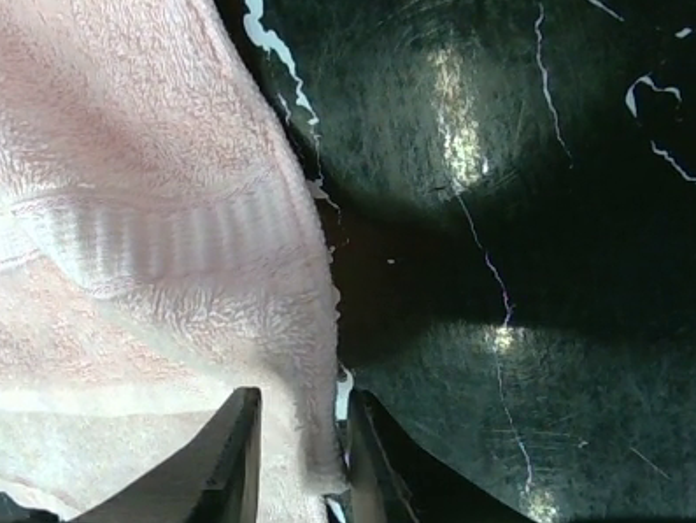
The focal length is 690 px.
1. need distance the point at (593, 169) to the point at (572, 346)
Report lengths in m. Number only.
0.038
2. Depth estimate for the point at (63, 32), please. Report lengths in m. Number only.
0.171
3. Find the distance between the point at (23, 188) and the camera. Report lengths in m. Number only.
0.176
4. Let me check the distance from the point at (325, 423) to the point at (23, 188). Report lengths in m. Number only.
0.099
